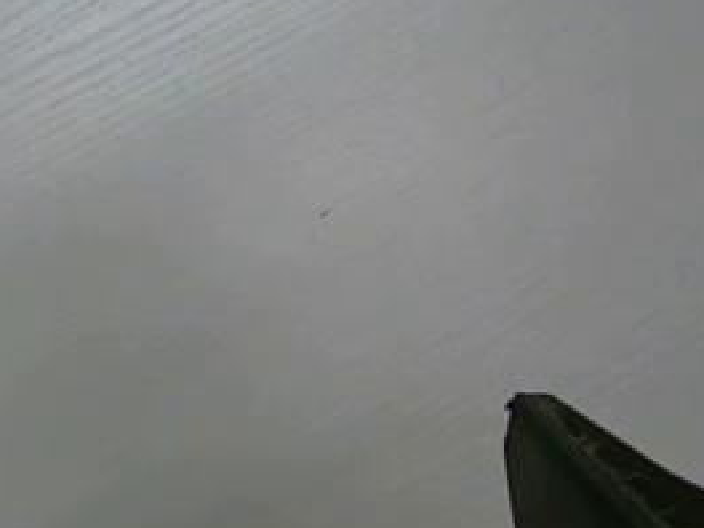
In this picture, how far from the camera is point 185,334? Use meters. A rough figure will do.
0.37 meters

In this picture, how far from the camera is point 572,329? Use meters. A rough figure will do.
0.39 meters

In this picture, how far from the camera is point 545,249? Use meters. A rough figure will do.
0.39 meters

In this picture, how far from the camera is point 161,209? Use meters. A rough figure will do.
0.37 meters

In this picture, how far from the camera is point 89,310? Use meters. A rough figure will do.
0.36 meters

In this picture, how far from the camera is point 601,470? Use meters. A rough figure will do.
0.11 meters

Please report the distance between the lens and point 182,337. Use meters. A rough figure will do.
0.37 meters

Please determine how far apart point 182,337 and point 601,470 are. Use meters. A rough figure will do.
0.27 meters

